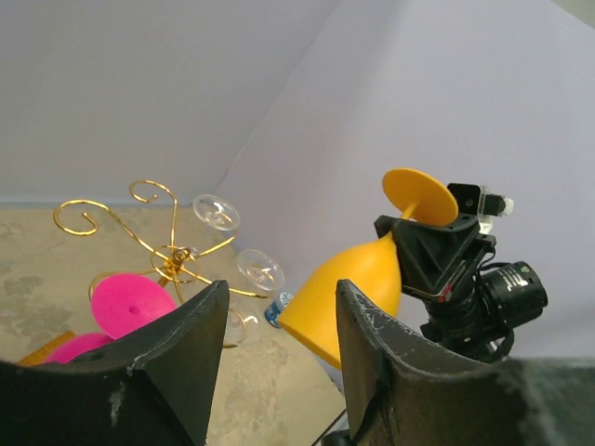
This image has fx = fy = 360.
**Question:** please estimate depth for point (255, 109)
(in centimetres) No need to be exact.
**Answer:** 101

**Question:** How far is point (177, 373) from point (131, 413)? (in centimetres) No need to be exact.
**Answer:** 2

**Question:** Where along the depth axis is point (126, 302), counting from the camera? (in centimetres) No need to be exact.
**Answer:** 31

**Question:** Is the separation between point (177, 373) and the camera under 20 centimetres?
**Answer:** Yes

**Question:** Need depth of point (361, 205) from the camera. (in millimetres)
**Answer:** 910

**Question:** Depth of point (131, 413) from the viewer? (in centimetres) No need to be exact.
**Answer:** 6

